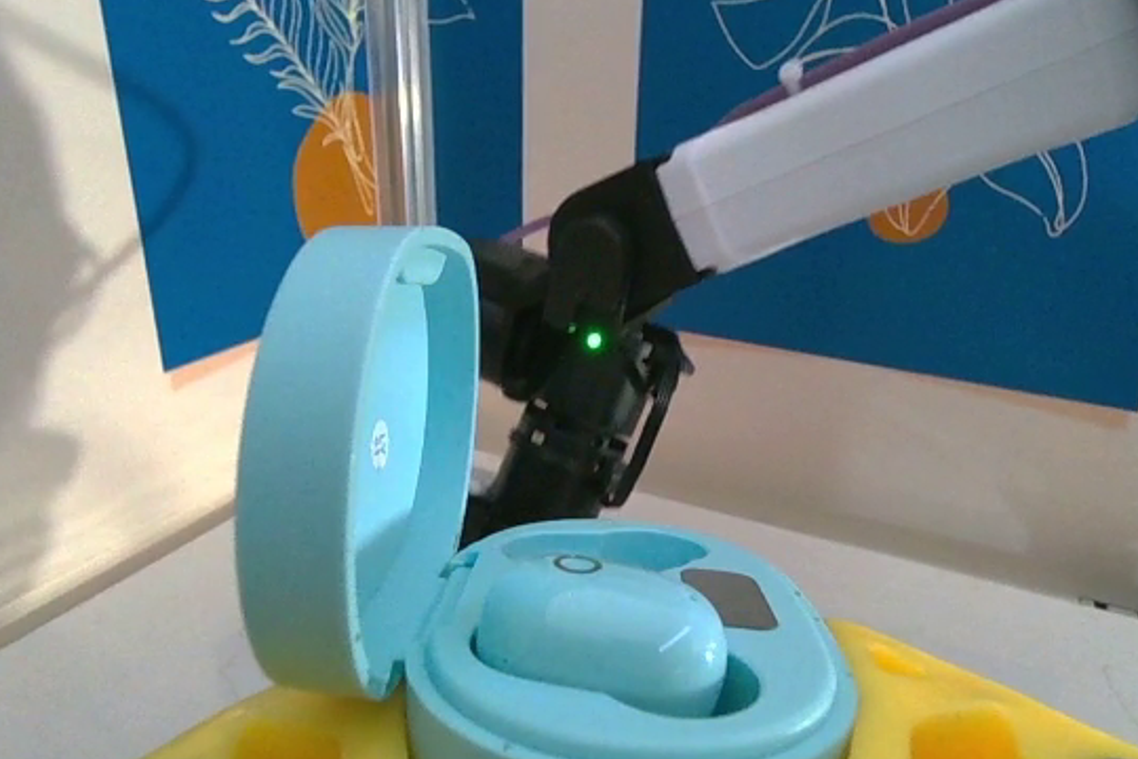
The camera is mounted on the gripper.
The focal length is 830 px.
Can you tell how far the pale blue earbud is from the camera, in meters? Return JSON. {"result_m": 0.066}
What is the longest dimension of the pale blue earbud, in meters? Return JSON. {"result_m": 0.021}
